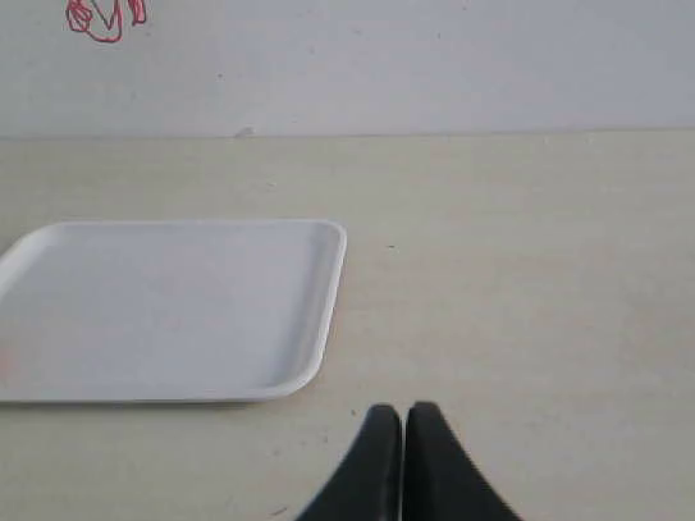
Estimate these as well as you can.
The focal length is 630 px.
Where's the tray seen at (168, 307) relative to the claw, left or right?
[a] left [b] right
Answer:
[a] left
What's the along-axis gap between the gripper tips and the tray seen at (168, 307)?
[a] 0.141 m [b] 0.304 m
Answer:
[b] 0.304 m
